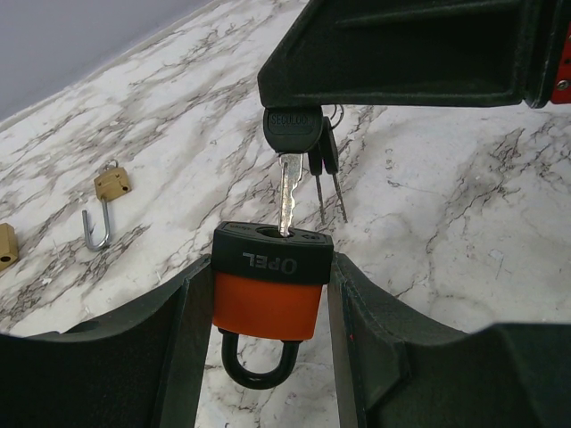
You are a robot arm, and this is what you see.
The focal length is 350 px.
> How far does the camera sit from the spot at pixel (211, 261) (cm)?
13.1
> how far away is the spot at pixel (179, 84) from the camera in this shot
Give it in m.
0.428
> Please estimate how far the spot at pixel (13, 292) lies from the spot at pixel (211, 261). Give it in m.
0.250
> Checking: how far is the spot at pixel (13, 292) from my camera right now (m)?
0.282
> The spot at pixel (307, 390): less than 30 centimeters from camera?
yep
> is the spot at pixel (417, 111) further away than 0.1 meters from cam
yep
